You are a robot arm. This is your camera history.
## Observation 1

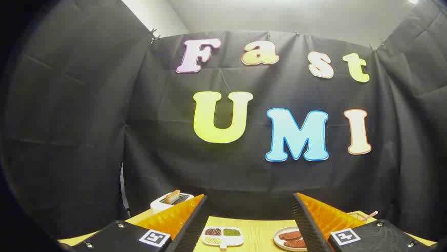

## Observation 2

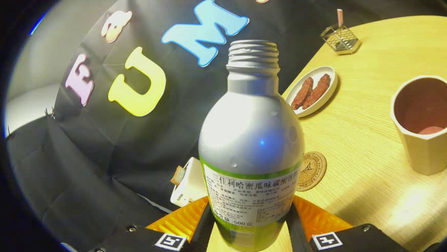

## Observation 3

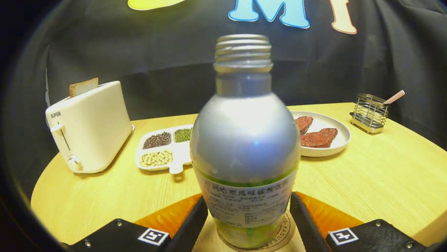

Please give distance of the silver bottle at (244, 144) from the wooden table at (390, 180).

About 30.4 centimeters.

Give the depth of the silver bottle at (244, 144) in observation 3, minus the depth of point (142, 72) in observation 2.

-63.4 centimeters.

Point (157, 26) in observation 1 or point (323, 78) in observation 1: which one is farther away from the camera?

Point (157, 26) in observation 1.

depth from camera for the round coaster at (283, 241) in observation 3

About 12.6 centimeters.

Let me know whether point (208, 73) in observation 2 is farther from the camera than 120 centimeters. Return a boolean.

False

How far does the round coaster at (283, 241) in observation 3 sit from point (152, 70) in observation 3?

About 58.8 centimeters.

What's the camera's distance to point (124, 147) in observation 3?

About 34.9 centimeters.

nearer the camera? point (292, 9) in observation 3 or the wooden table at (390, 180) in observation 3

The wooden table at (390, 180) in observation 3.

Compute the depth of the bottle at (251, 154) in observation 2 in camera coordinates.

About 7.5 centimeters.

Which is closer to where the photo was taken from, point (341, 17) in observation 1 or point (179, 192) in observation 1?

Point (179, 192) in observation 1.

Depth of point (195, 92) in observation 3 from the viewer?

About 55.1 centimeters.

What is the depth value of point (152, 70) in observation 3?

About 49.8 centimeters.

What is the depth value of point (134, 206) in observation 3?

About 19.7 centimeters.

